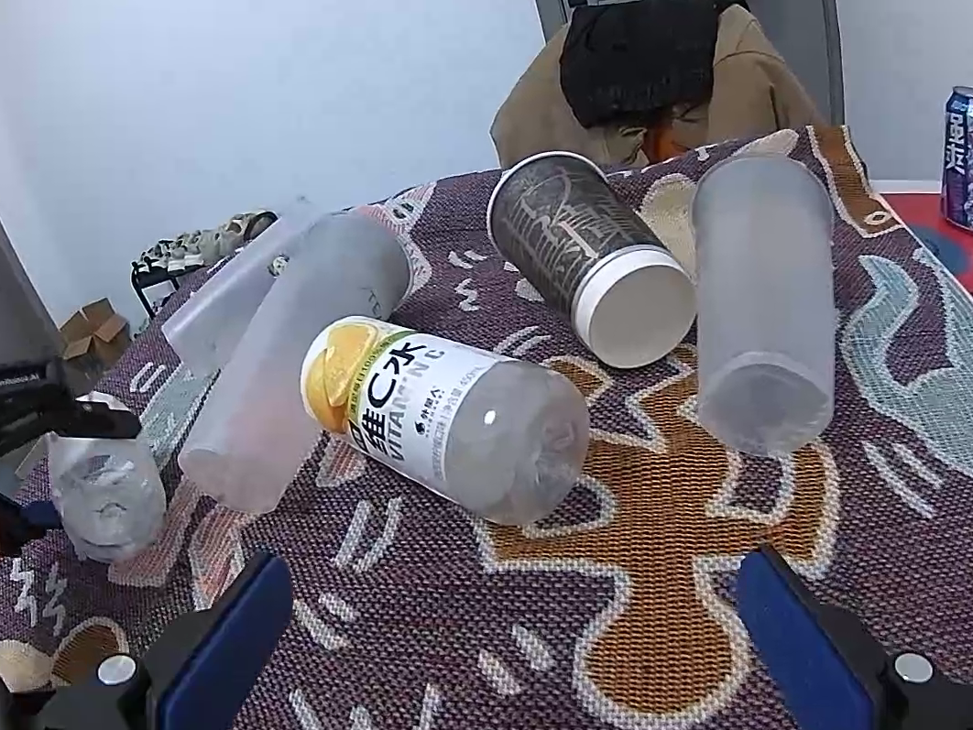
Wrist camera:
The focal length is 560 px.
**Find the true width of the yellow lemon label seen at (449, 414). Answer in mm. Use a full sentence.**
The breadth of the yellow lemon label seen at (449, 414) is about 58 mm.

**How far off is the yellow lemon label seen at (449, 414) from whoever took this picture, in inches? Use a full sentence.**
Relative to the camera, the yellow lemon label seen at (449, 414) sits at a depth of 7.9 in.

